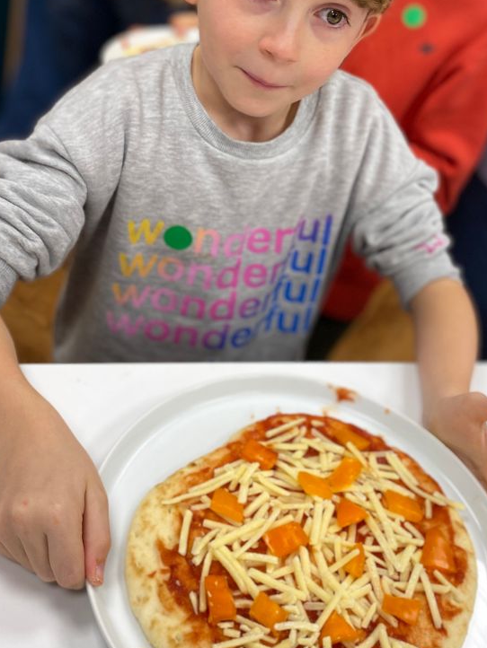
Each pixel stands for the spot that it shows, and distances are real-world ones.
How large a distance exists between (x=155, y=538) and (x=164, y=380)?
8.6 inches

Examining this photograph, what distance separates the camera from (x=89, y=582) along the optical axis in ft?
2.21

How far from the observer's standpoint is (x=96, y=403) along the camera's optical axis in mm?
858

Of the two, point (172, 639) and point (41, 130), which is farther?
point (41, 130)

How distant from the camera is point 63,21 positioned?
192cm

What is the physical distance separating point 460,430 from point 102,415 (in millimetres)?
368

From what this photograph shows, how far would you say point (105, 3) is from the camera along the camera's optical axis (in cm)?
189

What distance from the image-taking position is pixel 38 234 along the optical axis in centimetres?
81

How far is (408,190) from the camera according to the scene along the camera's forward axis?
39.7 inches

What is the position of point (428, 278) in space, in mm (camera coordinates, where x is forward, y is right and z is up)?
(1019, 232, 57)

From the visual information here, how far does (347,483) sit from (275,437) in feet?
0.28

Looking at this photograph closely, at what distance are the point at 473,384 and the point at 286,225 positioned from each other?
293mm

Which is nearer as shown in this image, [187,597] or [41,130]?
[187,597]

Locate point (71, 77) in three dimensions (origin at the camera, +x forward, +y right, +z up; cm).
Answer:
(201, -43, 62)

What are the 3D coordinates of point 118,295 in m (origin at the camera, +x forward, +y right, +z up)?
(1.01, -0.15, 0.04)

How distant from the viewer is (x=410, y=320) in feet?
3.82

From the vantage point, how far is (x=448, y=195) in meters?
1.30

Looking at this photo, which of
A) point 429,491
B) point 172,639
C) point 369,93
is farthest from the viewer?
point 369,93

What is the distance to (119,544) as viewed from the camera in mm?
733

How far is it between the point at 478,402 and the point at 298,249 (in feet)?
1.02

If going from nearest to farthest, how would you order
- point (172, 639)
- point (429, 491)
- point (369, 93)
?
1. point (172, 639)
2. point (429, 491)
3. point (369, 93)

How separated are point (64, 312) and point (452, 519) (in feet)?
1.87
